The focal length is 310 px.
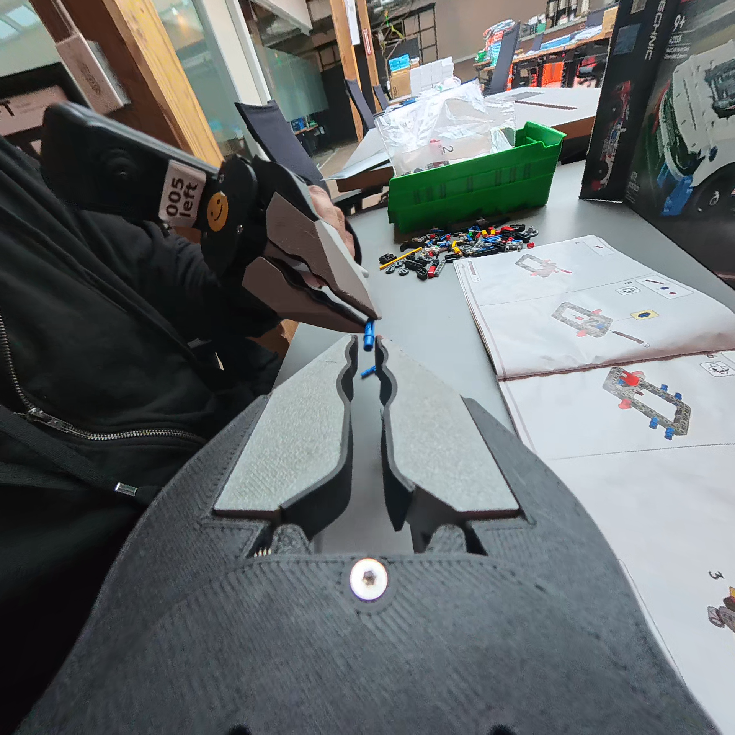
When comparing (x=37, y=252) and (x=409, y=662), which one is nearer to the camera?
(x=409, y=662)

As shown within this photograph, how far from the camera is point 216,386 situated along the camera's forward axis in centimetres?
38.4

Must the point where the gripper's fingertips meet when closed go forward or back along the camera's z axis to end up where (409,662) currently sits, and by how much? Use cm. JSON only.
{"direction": "back", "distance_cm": 11.1}

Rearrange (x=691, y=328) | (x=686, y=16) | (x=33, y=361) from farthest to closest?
(x=686, y=16) → (x=691, y=328) → (x=33, y=361)

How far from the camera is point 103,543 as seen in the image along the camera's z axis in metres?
0.235

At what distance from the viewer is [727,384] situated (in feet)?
0.750

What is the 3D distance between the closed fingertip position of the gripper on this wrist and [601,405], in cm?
20.6

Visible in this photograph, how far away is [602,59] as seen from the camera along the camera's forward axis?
3024 millimetres

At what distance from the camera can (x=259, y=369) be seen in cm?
40.8

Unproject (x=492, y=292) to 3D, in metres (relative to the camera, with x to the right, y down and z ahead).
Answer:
(0.159, -0.096, 0.393)

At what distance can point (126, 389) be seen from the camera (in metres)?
0.291

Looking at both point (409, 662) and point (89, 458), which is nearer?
point (409, 662)

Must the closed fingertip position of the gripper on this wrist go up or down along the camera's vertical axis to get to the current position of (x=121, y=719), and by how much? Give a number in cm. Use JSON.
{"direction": "down", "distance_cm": 5.6}

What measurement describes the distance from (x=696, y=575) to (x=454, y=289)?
344 millimetres

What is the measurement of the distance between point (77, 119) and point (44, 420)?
20.6 centimetres

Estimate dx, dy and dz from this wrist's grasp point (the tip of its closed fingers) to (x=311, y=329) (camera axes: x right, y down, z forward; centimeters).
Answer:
(-7.9, -4.1, 28.6)

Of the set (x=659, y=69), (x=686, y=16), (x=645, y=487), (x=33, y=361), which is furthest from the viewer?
(x=659, y=69)

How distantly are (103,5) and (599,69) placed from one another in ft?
14.619

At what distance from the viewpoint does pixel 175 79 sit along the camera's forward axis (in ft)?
2.547

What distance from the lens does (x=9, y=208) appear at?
0.237 meters

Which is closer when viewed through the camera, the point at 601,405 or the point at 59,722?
the point at 59,722

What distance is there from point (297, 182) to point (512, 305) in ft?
0.927

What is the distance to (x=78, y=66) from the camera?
2.121ft

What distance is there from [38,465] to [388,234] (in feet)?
2.004

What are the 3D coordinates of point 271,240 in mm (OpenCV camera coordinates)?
(-59, -78, 189)

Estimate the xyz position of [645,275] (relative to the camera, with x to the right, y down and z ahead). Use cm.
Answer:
(30.2, -9.9, 33.4)

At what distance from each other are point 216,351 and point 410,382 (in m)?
0.368
